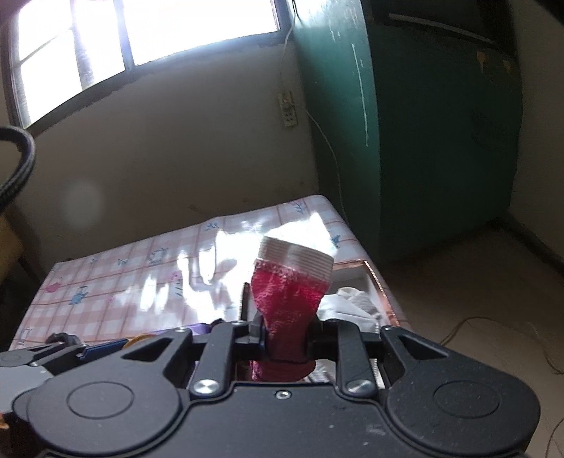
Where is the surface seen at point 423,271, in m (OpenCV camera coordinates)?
(0.540, 0.093, 0.910)

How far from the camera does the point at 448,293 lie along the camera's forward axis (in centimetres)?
80.3

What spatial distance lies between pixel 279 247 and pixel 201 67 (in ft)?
3.65

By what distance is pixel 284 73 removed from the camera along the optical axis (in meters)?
0.95

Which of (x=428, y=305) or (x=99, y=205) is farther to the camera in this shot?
(x=99, y=205)

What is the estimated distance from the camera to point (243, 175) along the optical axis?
1.17m

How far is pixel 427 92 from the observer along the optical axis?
541 millimetres

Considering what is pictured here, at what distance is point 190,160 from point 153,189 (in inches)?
8.75

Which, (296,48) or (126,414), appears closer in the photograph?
(126,414)

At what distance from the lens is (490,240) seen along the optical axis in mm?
945

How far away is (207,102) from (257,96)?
211mm

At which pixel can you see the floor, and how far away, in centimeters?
[494,324], 65.0 centimeters

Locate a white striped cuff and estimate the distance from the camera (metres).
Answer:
[295,258], 0.104 metres

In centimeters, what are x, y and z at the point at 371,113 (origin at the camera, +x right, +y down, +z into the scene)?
(22.9, -34.9, 59.3)

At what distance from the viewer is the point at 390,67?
1.623 ft

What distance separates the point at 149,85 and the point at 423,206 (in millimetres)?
1149

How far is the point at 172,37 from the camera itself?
77.2cm

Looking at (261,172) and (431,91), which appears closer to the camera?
(431,91)

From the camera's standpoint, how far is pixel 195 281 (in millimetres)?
467
